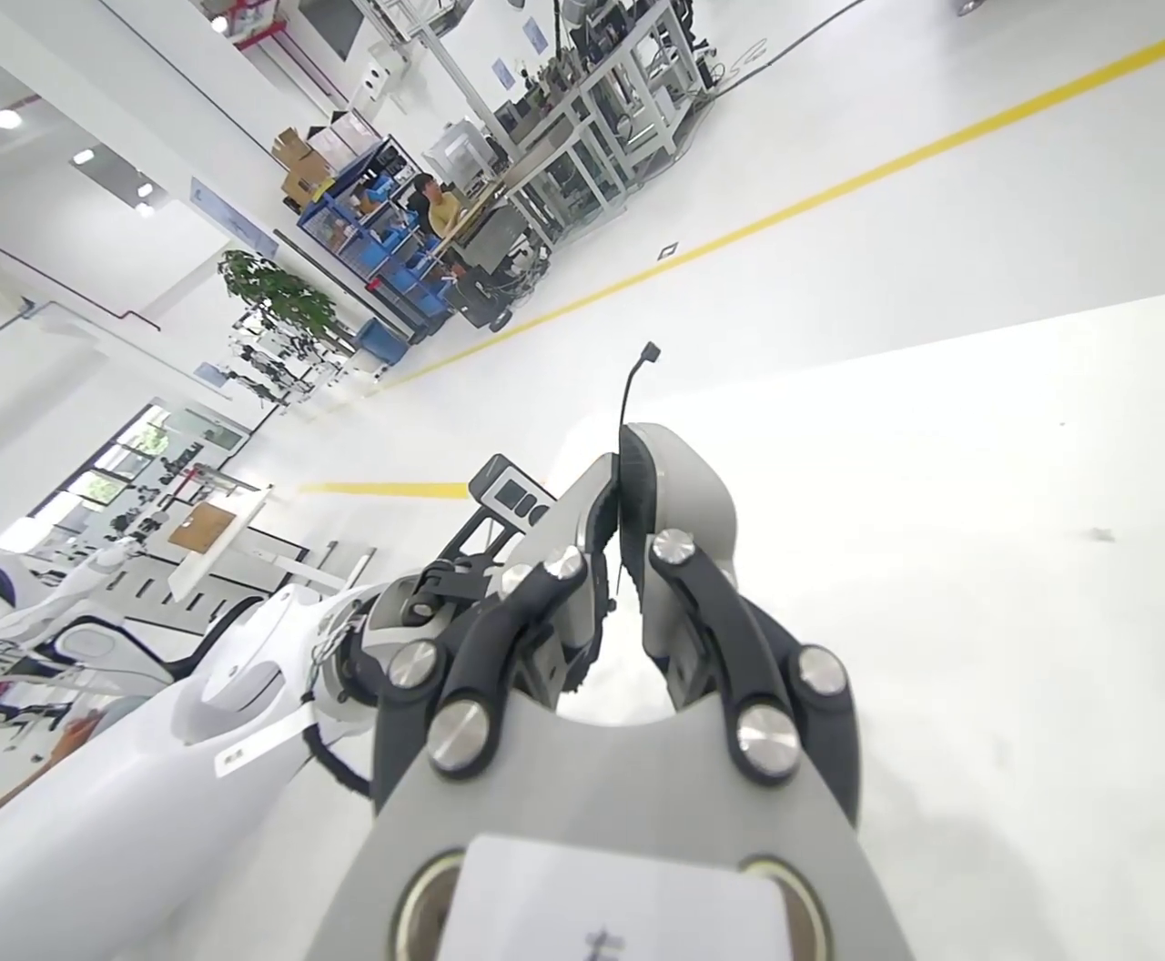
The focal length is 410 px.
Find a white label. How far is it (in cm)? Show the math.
Position in the image: (523, 899)
Edges: (454, 898), (781, 898)
Size in the image = 781 - 454 = 327 px
Actual size ≈ 3.7 cm
Distance from the camera = focal length × actual size / size in the image = 410 × 3.7 / 327 = 4.6 cm
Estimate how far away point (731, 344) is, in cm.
161.7
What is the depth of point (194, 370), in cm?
500.8
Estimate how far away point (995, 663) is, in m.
0.223
